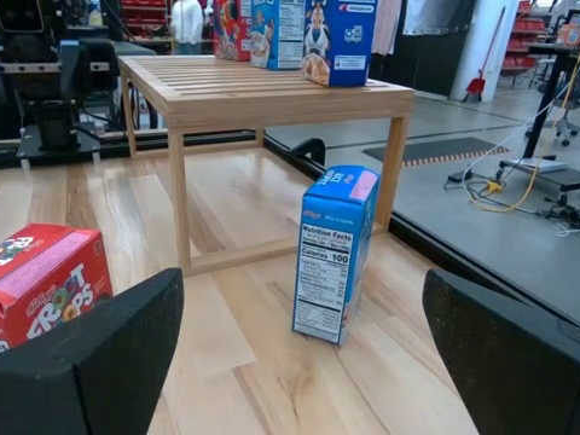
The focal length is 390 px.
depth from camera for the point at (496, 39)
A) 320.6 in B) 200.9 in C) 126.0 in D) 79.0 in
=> B
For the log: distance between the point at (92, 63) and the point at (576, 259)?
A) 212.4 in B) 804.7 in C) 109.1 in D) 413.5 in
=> C
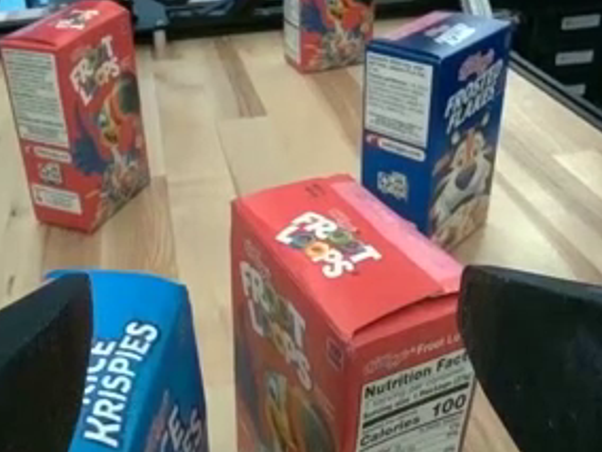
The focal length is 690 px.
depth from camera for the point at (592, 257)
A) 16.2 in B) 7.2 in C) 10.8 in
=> A
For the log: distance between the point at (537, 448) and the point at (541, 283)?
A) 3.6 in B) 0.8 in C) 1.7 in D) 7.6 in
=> B
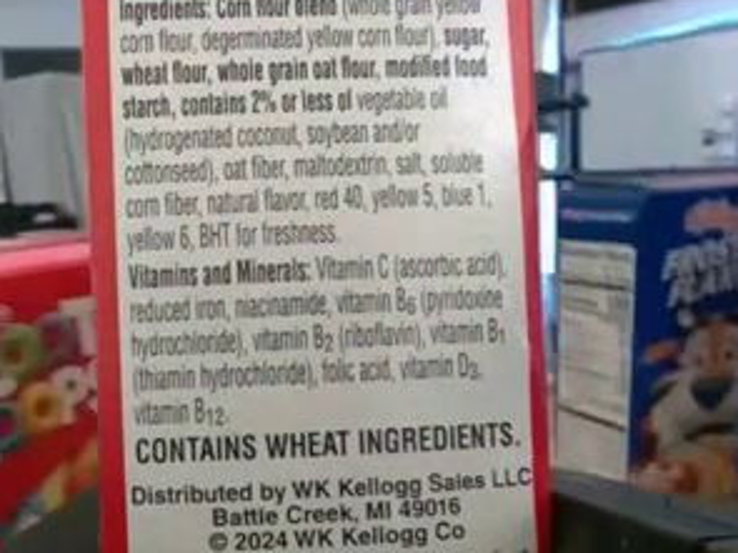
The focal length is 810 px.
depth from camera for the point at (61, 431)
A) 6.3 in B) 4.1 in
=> A
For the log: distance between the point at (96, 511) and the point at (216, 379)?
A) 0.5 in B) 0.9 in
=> B
